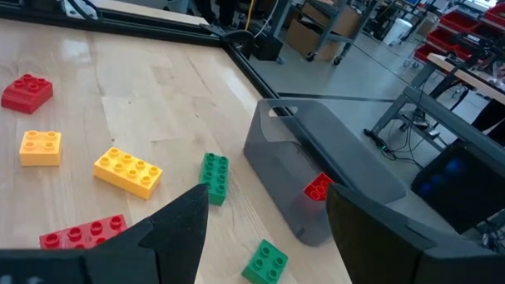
If the red block @ x=28, y=92 started tipping sideways toward the yellow brick @ x=119, y=168, which side of the red block @ x=28, y=92, left or right as the camera sees it, would need a brace? Format: JSON -> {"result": "right"}
Where should a text box go to avoid covering the red block @ x=28, y=92, right or left? Format: JSON -> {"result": "right"}
Scanning the image left to right, which of the yellow brick @ x=119, y=168 or the green studded plastic brick @ x=264, y=271 would the arm reach last? Format: JSON -> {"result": "the green studded plastic brick"}
